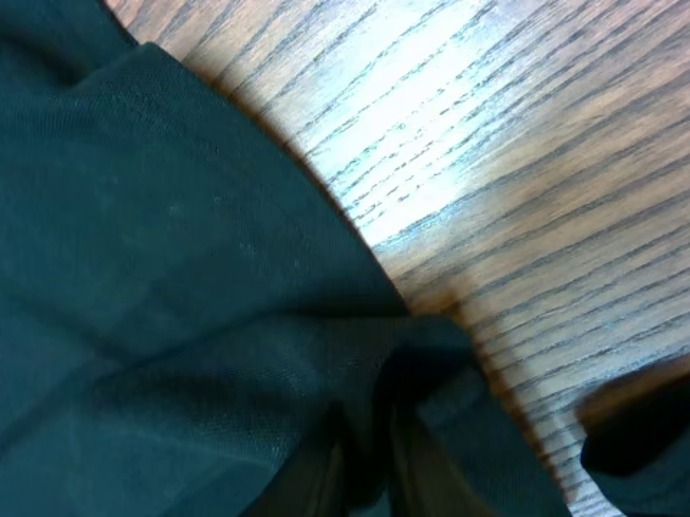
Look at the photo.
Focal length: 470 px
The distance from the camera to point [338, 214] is 14.7 cm.
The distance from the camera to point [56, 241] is 18.1 cm.
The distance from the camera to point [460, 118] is 13.0 cm.
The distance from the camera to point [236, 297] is 16.5 cm.
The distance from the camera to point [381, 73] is 13.4 cm.
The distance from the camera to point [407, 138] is 13.6 cm.
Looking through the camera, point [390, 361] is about 13.9 cm away.
